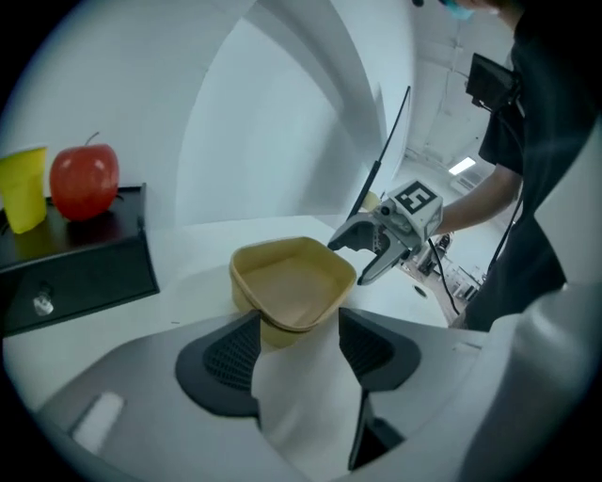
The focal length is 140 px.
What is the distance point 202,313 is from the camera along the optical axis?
126 mm

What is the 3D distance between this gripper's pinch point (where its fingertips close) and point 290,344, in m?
0.062

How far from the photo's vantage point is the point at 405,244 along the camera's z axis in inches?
7.49

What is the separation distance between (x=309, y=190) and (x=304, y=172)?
15.8 cm

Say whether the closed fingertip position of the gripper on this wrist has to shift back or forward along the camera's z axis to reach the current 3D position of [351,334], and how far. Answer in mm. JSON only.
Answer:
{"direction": "back", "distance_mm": 40}

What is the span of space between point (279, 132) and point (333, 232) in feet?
1.488

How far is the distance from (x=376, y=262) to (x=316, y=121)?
71.4cm

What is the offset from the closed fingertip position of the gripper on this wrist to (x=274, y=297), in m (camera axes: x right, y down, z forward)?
(-0.045, 0.023, 0.075)

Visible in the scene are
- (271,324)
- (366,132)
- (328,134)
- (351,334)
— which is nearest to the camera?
(351,334)

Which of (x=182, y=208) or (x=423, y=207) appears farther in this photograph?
(x=182, y=208)

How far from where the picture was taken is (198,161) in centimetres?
32.3

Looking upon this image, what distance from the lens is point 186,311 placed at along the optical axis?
0.387 feet

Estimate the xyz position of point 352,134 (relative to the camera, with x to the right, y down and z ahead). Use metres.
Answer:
(0.361, -0.759, 0.841)

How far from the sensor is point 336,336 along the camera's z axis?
16.3cm

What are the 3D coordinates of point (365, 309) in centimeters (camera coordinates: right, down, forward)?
(11.4, 12.3, 22.7)

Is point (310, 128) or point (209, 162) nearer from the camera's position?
point (209, 162)

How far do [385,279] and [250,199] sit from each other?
1.880ft

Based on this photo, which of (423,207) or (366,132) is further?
(366,132)

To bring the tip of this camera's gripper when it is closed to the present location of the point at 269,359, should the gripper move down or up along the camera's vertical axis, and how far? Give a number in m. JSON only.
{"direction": "down", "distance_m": 0.063}

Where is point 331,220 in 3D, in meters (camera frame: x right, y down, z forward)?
(0.291, -0.193, 1.346)

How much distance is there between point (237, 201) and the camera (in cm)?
52.6

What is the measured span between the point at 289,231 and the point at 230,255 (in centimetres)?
20.5

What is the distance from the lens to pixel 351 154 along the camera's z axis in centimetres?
100.7

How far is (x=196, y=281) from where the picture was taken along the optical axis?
153 mm

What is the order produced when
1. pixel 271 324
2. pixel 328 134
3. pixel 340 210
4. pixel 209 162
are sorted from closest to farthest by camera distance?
pixel 271 324 → pixel 209 162 → pixel 328 134 → pixel 340 210

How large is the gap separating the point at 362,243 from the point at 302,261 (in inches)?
5.06

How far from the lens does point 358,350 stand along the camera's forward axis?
0.203 ft
